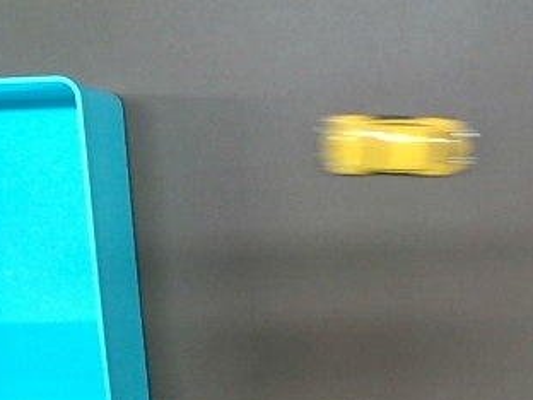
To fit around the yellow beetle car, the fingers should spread 1.7 inches.
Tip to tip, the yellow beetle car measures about 4.8 inches.
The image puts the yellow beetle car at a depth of 20.5 inches.
